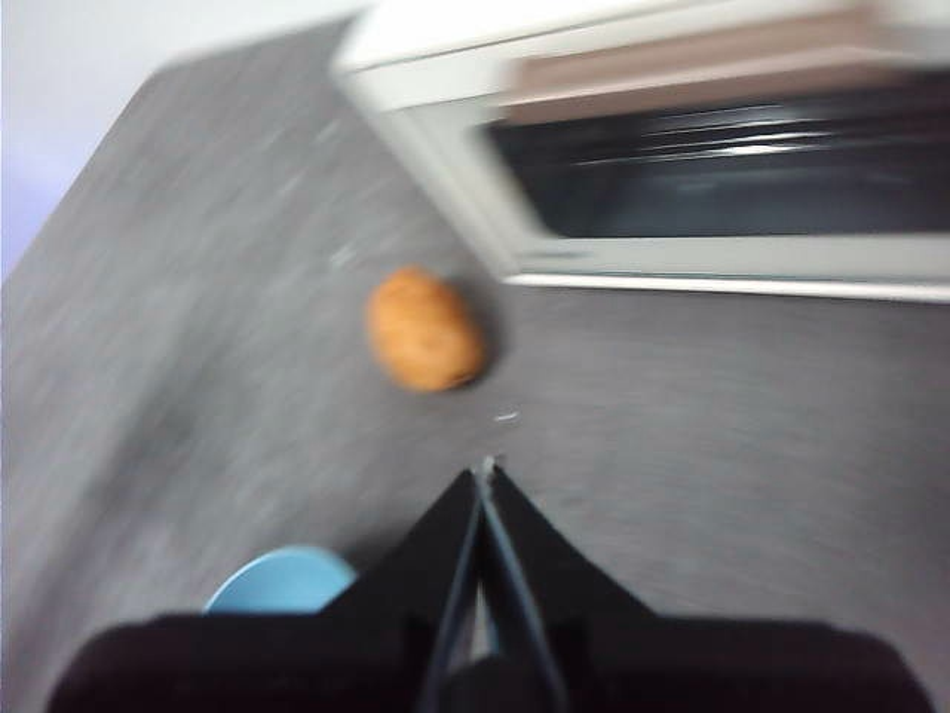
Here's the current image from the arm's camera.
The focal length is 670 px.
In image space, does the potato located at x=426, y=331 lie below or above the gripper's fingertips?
In the picture, the potato located at x=426, y=331 is above the gripper's fingertips.

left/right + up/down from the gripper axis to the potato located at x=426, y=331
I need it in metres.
Move 0.035 metres to the left and 0.060 metres down.

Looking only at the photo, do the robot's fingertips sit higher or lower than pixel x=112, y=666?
In the photo, the robot's fingertips appear higher than pixel x=112, y=666.

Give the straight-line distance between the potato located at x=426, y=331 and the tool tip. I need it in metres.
That's about 0.274 metres.

